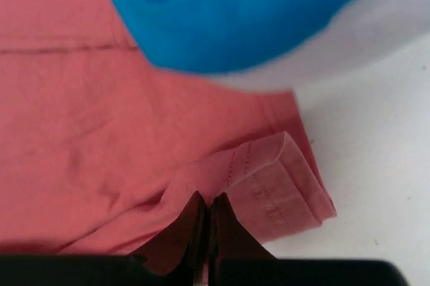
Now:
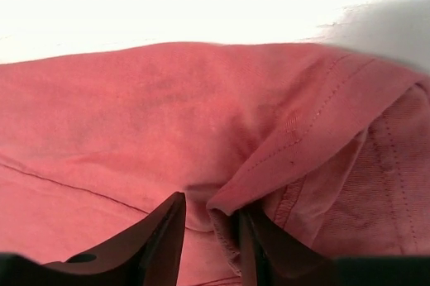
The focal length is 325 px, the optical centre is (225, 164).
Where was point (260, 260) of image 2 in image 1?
on the gripper
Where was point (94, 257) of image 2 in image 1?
on the gripper
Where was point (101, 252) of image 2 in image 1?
on the gripper
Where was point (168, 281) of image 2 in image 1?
on the gripper
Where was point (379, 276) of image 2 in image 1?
on the gripper
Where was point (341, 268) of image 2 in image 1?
on the gripper
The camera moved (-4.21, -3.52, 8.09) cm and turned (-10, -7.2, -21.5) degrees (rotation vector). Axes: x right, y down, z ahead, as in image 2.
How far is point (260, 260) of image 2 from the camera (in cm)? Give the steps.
Same point in image 1: it moves with the camera, so can't triangulate
Estimated depth ≈ 7.6 cm
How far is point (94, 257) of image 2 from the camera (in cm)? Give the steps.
Same point in image 1: it moves with the camera, so can't triangulate
Estimated depth ≈ 7.5 cm
